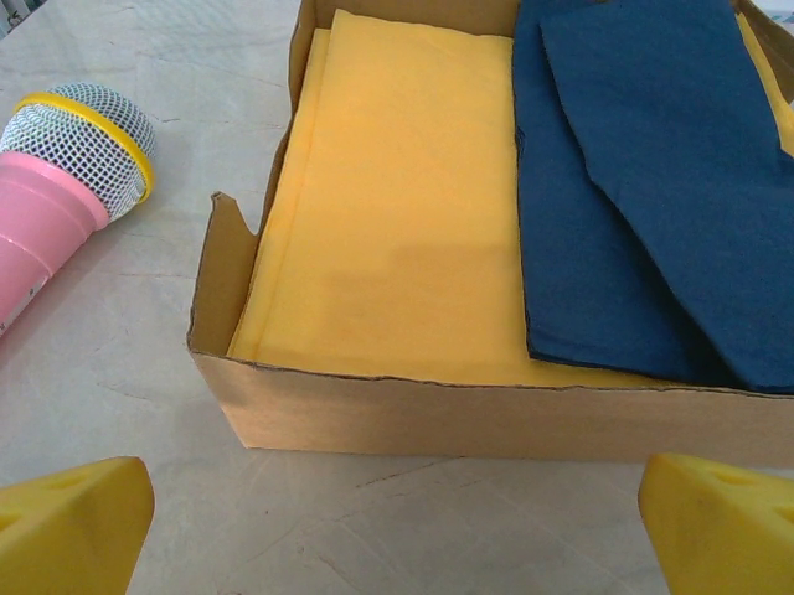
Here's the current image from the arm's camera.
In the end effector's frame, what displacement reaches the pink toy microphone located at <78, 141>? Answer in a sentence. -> Shift 111 mm left, 47 mm up and 110 mm forward.
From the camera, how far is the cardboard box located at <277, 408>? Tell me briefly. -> About 120 mm from the camera.
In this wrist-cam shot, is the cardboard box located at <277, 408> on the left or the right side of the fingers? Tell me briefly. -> Left, that's it.
